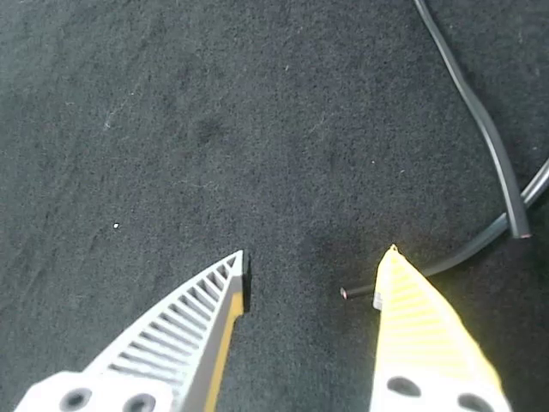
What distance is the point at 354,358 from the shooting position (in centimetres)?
13.5

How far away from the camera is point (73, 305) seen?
180mm

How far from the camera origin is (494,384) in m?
0.081

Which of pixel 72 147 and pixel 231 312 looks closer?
pixel 231 312

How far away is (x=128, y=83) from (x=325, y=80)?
98mm

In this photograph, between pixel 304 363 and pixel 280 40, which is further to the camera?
pixel 280 40

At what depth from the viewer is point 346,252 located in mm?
142

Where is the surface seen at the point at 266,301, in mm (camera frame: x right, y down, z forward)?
(1, 39, 149)

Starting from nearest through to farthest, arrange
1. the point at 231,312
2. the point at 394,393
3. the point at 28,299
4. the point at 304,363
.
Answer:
1. the point at 394,393
2. the point at 231,312
3. the point at 304,363
4. the point at 28,299

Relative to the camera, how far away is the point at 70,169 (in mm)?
194

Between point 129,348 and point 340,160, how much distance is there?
9.8cm

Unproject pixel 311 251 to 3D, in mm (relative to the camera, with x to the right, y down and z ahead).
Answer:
(18, 19, 146)

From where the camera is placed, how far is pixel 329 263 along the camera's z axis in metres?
0.143

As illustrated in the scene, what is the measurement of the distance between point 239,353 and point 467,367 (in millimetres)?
86

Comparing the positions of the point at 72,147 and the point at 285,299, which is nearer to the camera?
the point at 285,299

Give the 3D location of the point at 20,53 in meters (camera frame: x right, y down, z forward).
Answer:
(-0.139, -0.083, 0.222)

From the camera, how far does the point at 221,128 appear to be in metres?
0.169

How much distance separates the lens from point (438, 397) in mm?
77

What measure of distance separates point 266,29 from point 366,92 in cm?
5.4

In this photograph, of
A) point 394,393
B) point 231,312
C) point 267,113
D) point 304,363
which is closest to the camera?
point 394,393

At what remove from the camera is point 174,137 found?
17.6cm

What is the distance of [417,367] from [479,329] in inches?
1.93

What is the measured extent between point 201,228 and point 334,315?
6.4 cm
